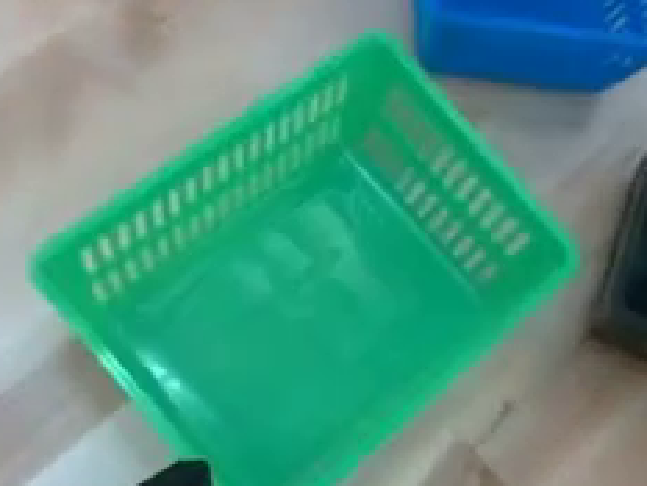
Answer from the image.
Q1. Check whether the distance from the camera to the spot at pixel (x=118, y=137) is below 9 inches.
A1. No

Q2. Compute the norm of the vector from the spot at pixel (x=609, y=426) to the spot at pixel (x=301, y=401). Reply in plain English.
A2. The real-world distance between the spot at pixel (x=609, y=426) and the spot at pixel (x=301, y=401) is approximately 5.1 inches.

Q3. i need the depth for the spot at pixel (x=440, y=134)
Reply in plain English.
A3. As far as I can tell, the spot at pixel (x=440, y=134) is 13.3 inches from the camera.

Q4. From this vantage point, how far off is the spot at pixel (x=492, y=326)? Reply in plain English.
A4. The range from the camera to the spot at pixel (x=492, y=326) is 12.2 inches.

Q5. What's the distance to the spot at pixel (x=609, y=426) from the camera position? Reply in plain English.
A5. The range from the camera to the spot at pixel (x=609, y=426) is 14.1 inches.

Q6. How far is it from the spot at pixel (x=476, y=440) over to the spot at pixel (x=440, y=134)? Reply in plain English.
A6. The spot at pixel (x=476, y=440) and the spot at pixel (x=440, y=134) are 4.7 inches apart.

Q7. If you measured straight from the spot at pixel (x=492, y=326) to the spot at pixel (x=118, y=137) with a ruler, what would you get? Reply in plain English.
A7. Between the spot at pixel (x=492, y=326) and the spot at pixel (x=118, y=137), the distance is 6.4 inches.

